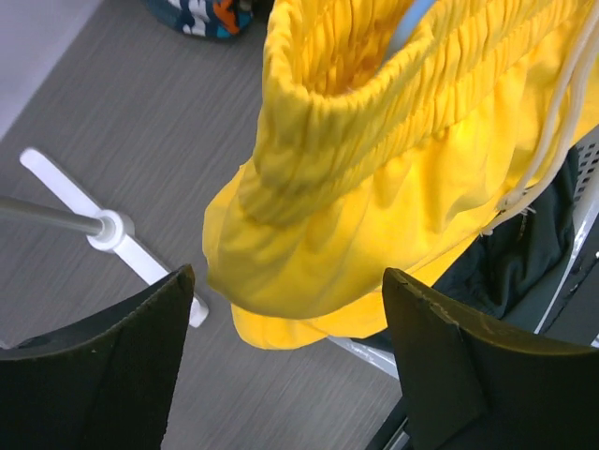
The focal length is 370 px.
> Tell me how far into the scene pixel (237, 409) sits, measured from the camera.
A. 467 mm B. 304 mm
A
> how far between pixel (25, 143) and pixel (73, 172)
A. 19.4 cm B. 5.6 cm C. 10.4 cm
C
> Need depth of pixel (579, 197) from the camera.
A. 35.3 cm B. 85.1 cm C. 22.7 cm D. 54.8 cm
A
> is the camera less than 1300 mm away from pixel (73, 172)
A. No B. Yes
B
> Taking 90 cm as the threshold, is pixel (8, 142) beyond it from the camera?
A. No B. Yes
A
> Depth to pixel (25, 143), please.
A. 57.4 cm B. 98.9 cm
A
